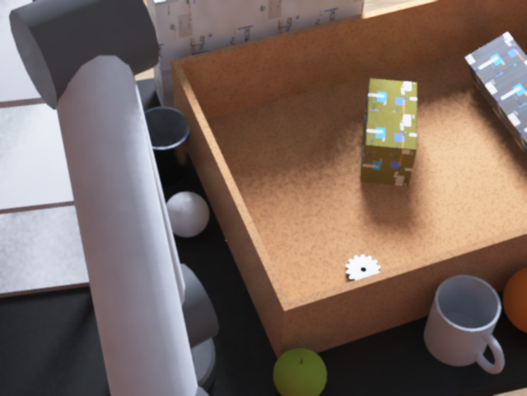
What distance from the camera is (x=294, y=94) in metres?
1.339

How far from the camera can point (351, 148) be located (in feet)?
4.206

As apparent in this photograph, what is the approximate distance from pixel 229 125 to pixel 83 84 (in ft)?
1.909

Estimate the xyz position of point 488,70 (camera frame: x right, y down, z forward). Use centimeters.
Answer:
(31.0, -17.5, 128.9)

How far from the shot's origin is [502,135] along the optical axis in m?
1.303

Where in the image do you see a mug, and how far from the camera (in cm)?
(468, 312), 111.5 cm

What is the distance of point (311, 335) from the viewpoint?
105.2cm

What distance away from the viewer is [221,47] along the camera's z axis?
124.8 centimetres

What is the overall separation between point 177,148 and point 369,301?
1.039 feet

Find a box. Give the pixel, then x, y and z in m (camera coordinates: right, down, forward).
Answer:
(389,132), at (0.162, -0.084, 1.202)

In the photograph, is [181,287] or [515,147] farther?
[515,147]

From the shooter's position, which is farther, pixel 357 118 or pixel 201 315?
pixel 357 118

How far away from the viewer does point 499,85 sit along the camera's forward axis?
50.09 inches

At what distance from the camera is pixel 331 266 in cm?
116.3

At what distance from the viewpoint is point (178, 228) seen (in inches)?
45.47

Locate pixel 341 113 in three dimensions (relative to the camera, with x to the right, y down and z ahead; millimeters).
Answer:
(110, -119, 1322)

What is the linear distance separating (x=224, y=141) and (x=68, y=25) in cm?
57.2

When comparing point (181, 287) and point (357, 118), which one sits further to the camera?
point (357, 118)

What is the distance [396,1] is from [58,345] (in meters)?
1.692
